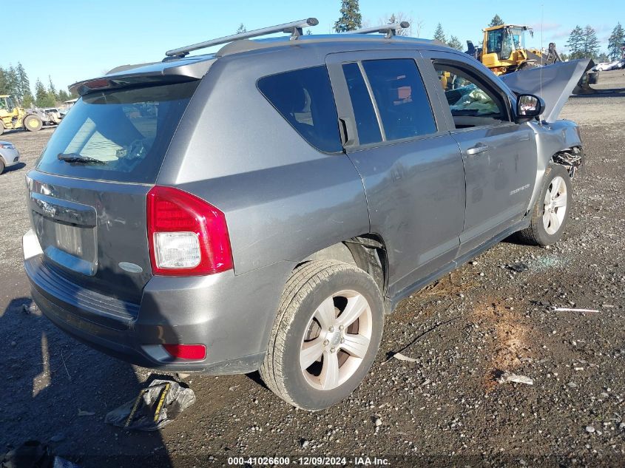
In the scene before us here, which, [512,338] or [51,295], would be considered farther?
[512,338]

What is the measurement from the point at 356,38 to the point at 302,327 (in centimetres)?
189

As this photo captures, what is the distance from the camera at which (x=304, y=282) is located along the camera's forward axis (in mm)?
2424

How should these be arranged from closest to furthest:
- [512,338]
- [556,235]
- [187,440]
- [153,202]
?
[153,202] < [187,440] < [512,338] < [556,235]

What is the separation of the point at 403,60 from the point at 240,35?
113 centimetres

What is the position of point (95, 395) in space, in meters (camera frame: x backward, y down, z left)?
(-3.02, 1.04, 1.40)

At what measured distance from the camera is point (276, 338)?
2.38 m

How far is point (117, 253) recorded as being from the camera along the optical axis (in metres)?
2.21

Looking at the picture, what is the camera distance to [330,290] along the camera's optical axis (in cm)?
253

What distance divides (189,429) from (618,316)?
121 inches

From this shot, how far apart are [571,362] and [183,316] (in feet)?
7.92

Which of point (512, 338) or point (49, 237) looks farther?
point (512, 338)

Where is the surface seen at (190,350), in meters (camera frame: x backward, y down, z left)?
(-2.16, 0.54, 0.56)

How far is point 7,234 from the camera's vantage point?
684 cm

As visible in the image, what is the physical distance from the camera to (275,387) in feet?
8.20

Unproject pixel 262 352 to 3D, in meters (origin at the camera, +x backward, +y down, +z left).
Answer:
(-2.35, 0.59, 0.25)

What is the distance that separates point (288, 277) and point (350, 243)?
2.15 ft

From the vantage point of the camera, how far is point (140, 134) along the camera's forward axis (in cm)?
230

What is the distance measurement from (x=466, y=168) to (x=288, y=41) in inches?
60.7

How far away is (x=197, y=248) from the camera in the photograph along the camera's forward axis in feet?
6.72

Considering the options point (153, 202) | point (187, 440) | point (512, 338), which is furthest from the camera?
point (512, 338)

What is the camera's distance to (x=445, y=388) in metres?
2.82

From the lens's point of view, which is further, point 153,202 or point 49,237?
point 49,237
